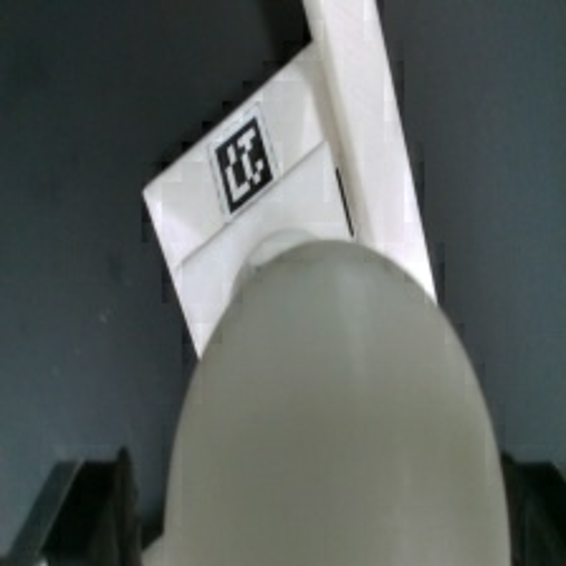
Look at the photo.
How far is the spot at (289, 180) from me, looking through this camera, in millimeters? -> 134 mm
Depth-wise, the spot at (478, 281) or the spot at (397, 445): which comes first? -> the spot at (397, 445)
Which one's nearer, the spot at (317, 524) or the spot at (89, 208)? -> the spot at (317, 524)
How far from the camera would you say the spot at (203, 195) is, in millimeters? -> 179 mm
Please report the distance between the lens and the spot at (322, 317). Report lengths in millimeters. -> 74 mm
